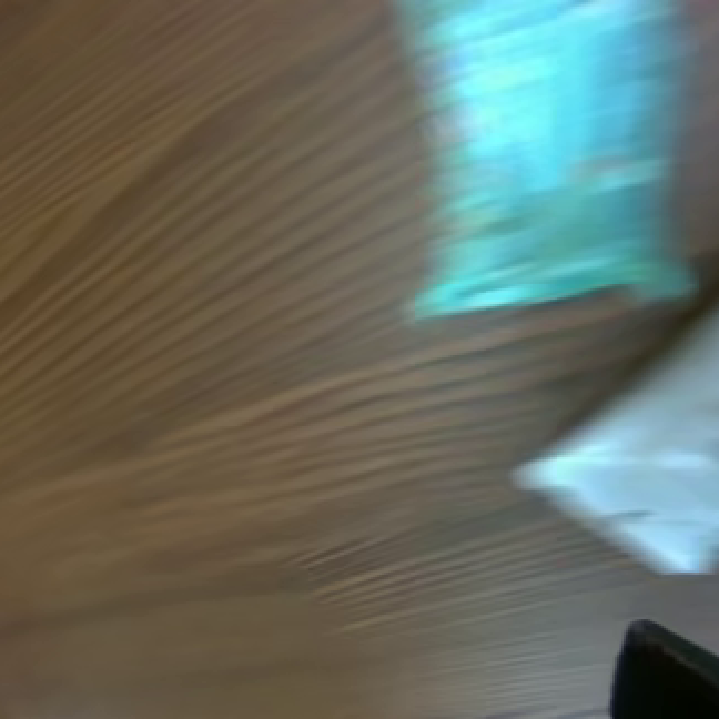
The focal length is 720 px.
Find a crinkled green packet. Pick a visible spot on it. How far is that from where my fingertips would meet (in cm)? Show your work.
Where the fingertips would meet: at (264, 660), depth ≈ 9.5 cm
Crinkled green packet: at (551, 69), depth ≈ 24.1 cm
Ahead = object depth − fingertip depth = 24.1 − 9.5 = 14.6 cm
Right of the fingertips ≈ 9.7 cm
Down from the fingertips ≈ -14.5 cm
Total distance = √(ahead² + right² + down²) = √(14.6² + 9.7² + (-14.5)²) = 22.7 cm
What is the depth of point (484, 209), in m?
0.26
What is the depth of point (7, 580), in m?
0.43
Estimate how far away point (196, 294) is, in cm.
32.7
